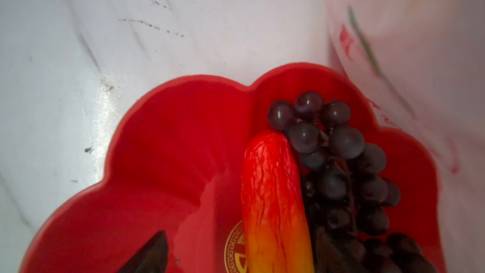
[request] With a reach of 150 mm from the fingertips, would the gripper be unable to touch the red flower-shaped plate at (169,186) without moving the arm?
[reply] No.
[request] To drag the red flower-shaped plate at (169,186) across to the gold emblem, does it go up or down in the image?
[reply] Down.
